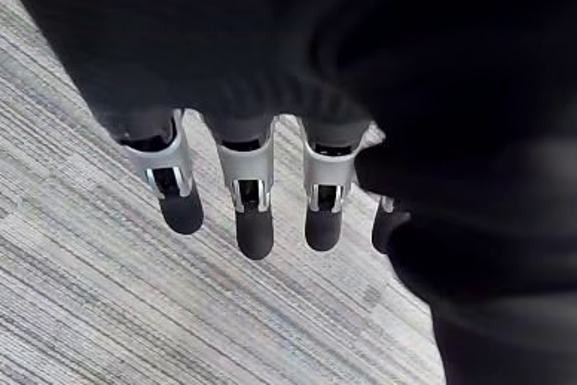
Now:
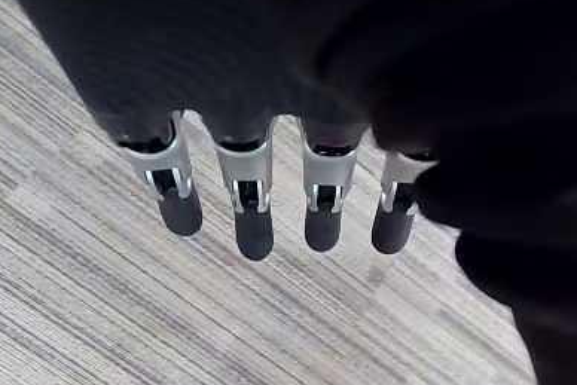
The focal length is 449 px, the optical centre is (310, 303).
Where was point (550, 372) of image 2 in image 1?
on the gripper
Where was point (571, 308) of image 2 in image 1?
on the gripper
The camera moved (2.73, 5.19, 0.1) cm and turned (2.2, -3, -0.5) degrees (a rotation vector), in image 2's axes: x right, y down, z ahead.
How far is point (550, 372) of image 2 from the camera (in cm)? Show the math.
In image 1: it moves with the camera, so can't triangulate
Depth ≈ 7.3 cm
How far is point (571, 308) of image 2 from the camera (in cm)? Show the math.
In image 1: it moves with the camera, so can't triangulate
Depth ≈ 6.0 cm
